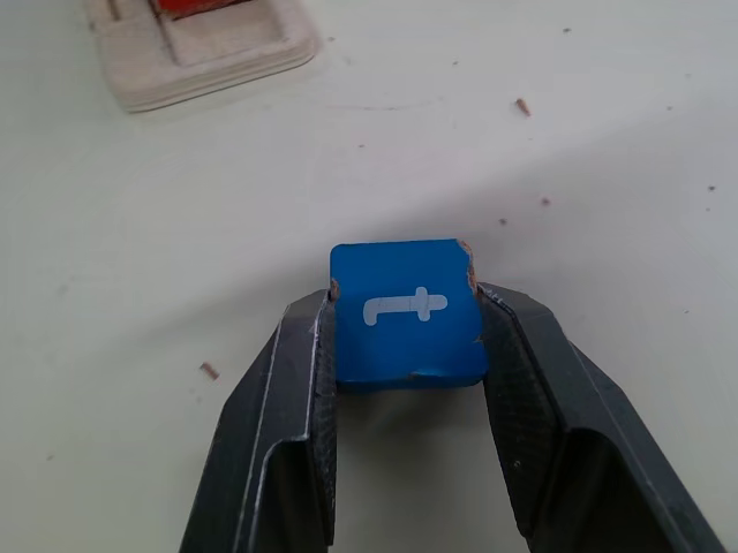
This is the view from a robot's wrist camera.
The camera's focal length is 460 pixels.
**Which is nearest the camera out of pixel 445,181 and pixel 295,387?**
pixel 295,387

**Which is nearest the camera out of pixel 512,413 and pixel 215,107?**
pixel 512,413

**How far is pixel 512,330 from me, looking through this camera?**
around 7.6 cm

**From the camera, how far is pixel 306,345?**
around 7.5 cm

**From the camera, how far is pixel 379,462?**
around 9.2 cm

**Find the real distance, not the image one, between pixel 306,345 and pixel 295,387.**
around 1.0 cm

